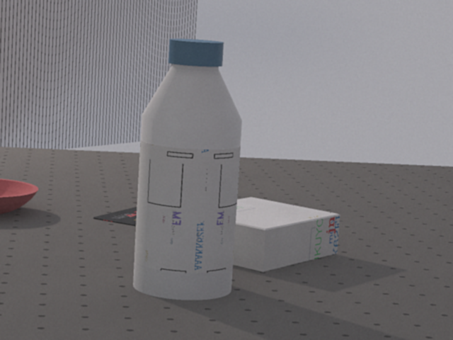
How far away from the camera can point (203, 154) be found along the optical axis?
0.661 m

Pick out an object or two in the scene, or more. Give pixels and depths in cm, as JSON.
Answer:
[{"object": "bottle", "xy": [188, 179], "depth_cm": 66.2}]

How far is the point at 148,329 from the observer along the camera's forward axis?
0.611m

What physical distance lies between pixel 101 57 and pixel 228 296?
16.933 ft

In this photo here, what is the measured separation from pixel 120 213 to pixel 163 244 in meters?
0.235

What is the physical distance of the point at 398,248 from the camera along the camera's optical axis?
841mm

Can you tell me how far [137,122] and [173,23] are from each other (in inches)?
21.14

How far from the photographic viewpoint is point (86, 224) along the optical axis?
859 mm

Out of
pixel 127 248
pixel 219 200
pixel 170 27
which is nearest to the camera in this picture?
pixel 219 200

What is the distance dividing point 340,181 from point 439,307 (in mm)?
434

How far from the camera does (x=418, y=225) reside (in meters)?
0.931

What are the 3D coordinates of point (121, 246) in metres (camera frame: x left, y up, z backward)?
(0.067, -0.049, -0.794)

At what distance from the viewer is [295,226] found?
76.8 cm

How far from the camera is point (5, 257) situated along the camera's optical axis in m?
0.745

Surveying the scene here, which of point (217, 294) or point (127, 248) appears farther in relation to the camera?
point (127, 248)

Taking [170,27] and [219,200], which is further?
[170,27]

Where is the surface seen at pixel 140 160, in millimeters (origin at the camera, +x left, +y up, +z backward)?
(47, 5, -682)

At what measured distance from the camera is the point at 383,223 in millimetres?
930
